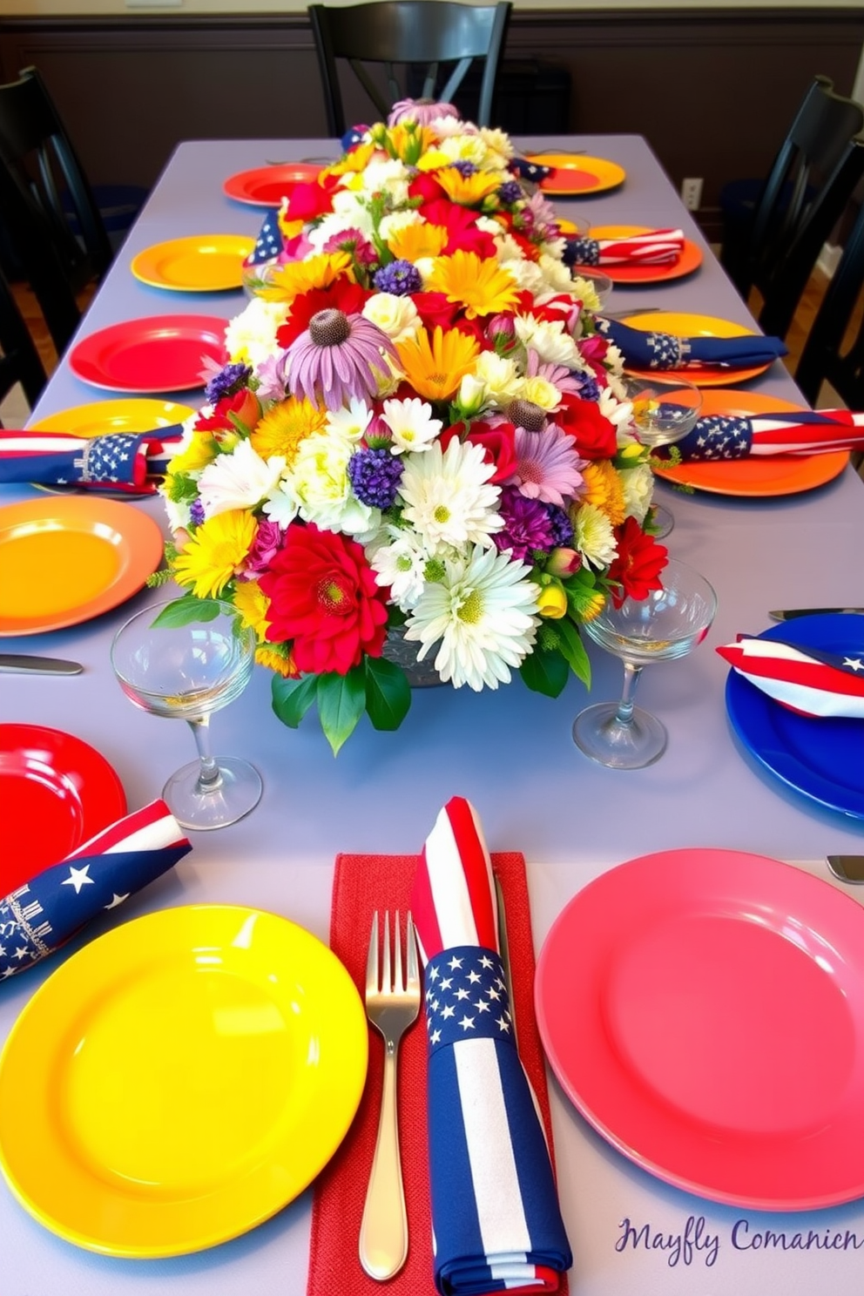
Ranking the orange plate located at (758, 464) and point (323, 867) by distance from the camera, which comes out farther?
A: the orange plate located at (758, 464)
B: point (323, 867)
A
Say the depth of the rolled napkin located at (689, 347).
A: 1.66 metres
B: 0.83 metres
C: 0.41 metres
A
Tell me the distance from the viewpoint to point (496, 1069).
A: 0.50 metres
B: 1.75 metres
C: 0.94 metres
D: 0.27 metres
C
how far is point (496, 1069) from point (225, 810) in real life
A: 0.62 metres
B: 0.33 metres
B
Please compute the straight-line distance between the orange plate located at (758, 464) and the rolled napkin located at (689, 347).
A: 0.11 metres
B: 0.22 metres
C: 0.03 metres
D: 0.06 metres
B
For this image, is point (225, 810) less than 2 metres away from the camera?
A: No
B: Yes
B
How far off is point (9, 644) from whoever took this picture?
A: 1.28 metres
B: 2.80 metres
A
